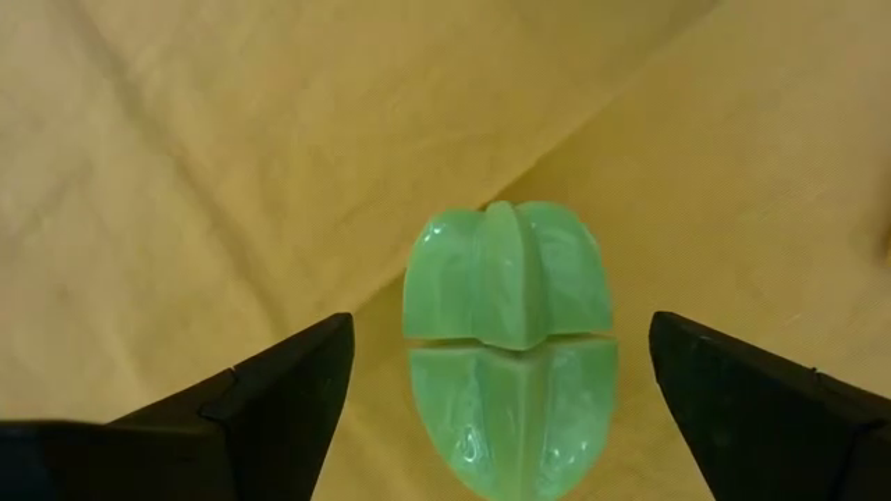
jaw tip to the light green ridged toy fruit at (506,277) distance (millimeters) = 17
